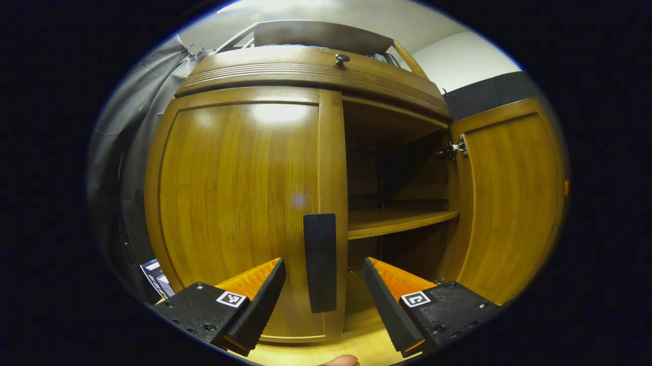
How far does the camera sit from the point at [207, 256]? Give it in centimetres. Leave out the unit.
12.8

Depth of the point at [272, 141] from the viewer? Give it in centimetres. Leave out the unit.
16.0

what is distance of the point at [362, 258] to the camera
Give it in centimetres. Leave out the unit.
57.7

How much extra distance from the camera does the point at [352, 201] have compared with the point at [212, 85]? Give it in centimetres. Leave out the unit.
37.9

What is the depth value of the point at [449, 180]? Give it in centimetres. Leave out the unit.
27.5

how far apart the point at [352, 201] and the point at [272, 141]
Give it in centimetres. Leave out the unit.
40.3

